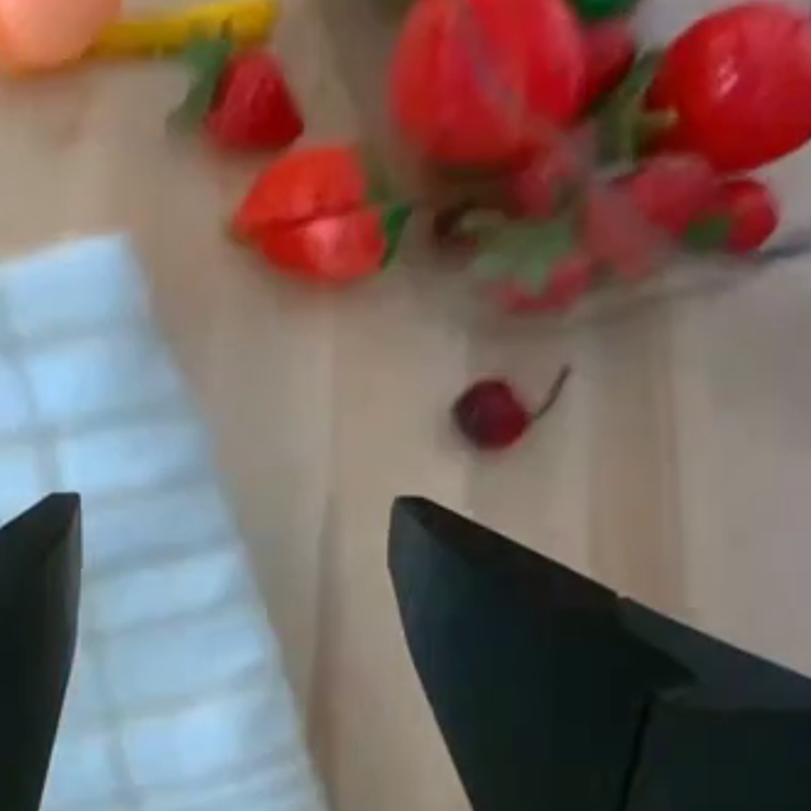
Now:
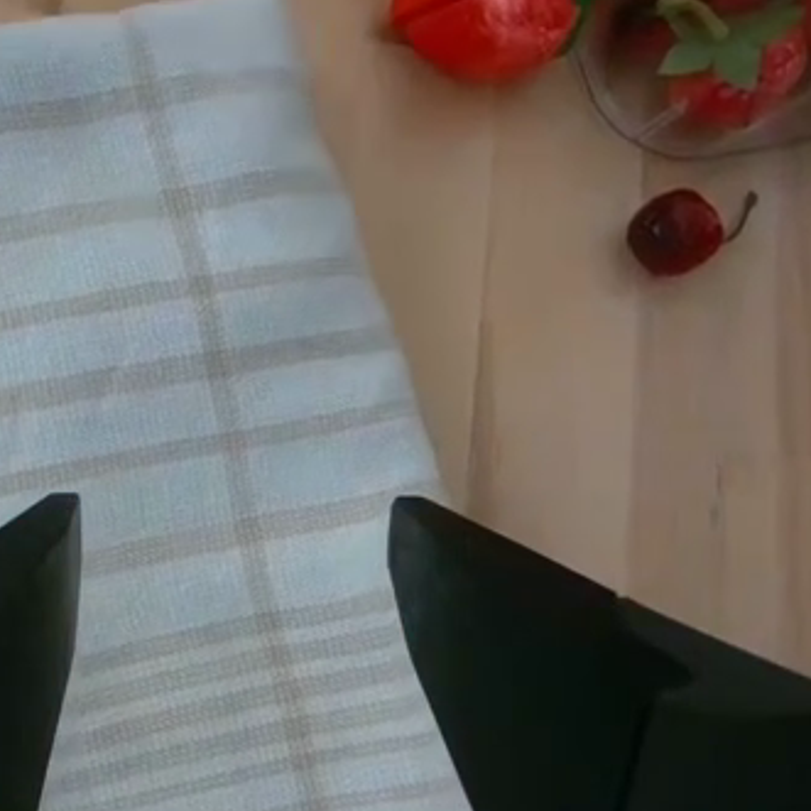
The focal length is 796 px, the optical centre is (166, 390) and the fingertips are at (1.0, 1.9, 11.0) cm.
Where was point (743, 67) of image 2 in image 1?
[535, 277]
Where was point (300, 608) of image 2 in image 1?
[153, 786]
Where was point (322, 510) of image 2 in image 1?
[173, 697]
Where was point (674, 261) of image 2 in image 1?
[489, 440]
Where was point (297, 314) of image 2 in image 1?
[147, 526]
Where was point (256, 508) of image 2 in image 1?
[115, 697]
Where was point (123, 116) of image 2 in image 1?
out of view
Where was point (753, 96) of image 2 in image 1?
[548, 297]
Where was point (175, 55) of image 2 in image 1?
[32, 308]
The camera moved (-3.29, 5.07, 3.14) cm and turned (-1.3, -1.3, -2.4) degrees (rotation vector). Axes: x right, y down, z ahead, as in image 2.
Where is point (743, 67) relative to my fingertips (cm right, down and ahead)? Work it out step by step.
Same point in image 1: (535, 277)
Lens distortion: small
With the camera's turn undone = (535, 277) rotated by (1.3, 1.3, 2.4) degrees = (563, 273)
Disparity in y = 273 - 67 = 206 px
Pixels from centre = 273 - 390 = -117 px
Depth = (focal length * move down - pixels from centre * move ahead) / disparity = (796 * 5.07 - (-117) * 3.14) / 206 = (4035.72 - (-367.38)) / 206 = 4403.1 / 206 = 21.4 cm
Right of the camera: about 15.8 cm
Down from the camera: about -8.8 cm
Offset = (right, down, depth) - fingertips = (15.8, -8.8, 21.4) - (1.0, 1.9, 11.0) = (14.8, -10.7, 10.4) cm
Between the fingers? no
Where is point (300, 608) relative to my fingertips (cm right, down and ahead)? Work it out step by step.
Same point in image 1: (153, 786)
Lens distortion: small
With the camera's turn undone = (153, 786) rotated by (1.3, 1.3, 2.4) degrees = (155, 763)
Disparity in y = 763 - 608 = 155 px
Pixels from centre = 763 - 390 = 373 px
Depth = (focal length * move down - pixels from centre * move ahead) / disparity = (796 * 5.07 - 373 * 3.14) / 155 = (4035.72 - 1171.22) / 155 = 2864.5 / 155 = 18.5 cm
Right of the camera = (x - centre x) * depth / focal length = (300 - 166) * 18.5 / 796 = 3.1 cm
Down from the camera = (y - centre y) * depth / focal length = (608 - 390) * 18.5 / 796 = 5.1 cm
Offset = (right, down, depth) - fingertips = (3.1, 5.1, 18.5) - (1.0, 1.9, 11.0) = (2.1, 3.2, 7.5) cm
Between the fingers? no
